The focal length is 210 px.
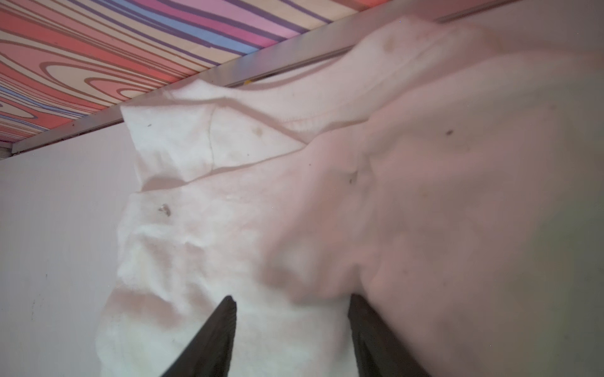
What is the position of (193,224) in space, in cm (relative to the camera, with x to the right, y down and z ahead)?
(-6.6, 2.4, 14.3)

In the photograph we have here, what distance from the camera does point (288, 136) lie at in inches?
4.95

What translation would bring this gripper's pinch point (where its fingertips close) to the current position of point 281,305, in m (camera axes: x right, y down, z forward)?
(-0.004, 0.006, 0.013)

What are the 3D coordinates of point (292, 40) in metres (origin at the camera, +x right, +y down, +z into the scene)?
(0.001, -0.098, 0.151)

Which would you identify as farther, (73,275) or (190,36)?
(73,275)

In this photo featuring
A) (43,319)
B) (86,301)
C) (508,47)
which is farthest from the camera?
(43,319)

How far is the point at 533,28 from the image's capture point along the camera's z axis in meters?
0.083

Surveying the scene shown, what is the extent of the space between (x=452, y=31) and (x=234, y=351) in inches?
7.23

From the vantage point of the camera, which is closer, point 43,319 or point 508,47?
point 508,47

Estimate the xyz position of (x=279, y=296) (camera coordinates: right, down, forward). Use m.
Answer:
(-0.006, 0.052, 0.109)

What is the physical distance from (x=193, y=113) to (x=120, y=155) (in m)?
0.118

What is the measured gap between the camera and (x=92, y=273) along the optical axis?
21.4 cm

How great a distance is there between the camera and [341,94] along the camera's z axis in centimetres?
11.7

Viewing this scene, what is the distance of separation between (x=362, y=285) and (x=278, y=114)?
10.0 centimetres

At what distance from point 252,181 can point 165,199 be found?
76 millimetres

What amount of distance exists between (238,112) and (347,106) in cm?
7.0

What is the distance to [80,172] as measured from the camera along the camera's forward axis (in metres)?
0.253

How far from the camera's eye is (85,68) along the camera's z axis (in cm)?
20.3

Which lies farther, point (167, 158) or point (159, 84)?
point (159, 84)

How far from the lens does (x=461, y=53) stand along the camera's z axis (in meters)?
0.093

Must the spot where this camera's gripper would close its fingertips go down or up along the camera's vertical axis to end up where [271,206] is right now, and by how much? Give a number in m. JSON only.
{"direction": "up", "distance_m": 0.040}

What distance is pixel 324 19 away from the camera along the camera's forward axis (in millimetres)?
139

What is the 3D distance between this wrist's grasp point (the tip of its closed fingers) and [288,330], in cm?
2.1

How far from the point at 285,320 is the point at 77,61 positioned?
0.902 ft

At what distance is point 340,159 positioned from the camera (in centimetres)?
11.0

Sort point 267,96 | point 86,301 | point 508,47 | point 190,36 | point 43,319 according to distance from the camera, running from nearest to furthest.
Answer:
point 508,47
point 267,96
point 190,36
point 86,301
point 43,319

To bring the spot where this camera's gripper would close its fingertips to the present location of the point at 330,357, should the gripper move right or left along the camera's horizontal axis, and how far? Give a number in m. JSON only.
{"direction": "right", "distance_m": 0.019}
